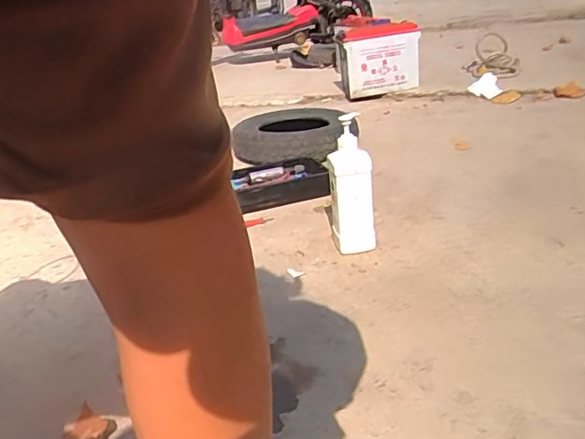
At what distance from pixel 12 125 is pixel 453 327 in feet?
2.65

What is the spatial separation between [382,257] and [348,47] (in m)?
1.40

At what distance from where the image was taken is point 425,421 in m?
0.71

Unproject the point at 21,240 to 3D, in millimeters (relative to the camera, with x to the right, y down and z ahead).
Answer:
(-730, 57, 1441)

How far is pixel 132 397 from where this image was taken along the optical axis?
0.929ft

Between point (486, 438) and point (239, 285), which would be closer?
point (239, 285)

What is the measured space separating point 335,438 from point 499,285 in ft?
1.48

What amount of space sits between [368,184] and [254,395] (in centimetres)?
82.5

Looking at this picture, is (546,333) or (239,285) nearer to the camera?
(239,285)

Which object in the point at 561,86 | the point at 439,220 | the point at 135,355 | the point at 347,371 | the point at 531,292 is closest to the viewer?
the point at 135,355

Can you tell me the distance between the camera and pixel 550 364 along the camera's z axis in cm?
76.3

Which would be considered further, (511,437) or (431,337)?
(431,337)

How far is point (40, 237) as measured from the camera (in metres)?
1.43

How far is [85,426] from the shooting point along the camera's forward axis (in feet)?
2.52

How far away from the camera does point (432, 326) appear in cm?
88.9

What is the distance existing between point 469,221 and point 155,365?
45.32 inches

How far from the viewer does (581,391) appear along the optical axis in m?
0.70

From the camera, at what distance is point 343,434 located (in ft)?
2.34

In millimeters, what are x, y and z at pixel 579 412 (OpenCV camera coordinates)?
(357, 241, 668)

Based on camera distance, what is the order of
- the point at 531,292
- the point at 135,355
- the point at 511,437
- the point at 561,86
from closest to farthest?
1. the point at 135,355
2. the point at 511,437
3. the point at 531,292
4. the point at 561,86

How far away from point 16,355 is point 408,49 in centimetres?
189.5

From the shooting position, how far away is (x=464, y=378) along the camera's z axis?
2.482 ft

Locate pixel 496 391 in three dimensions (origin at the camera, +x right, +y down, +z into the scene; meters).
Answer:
(0.275, 0.232, 0.721)
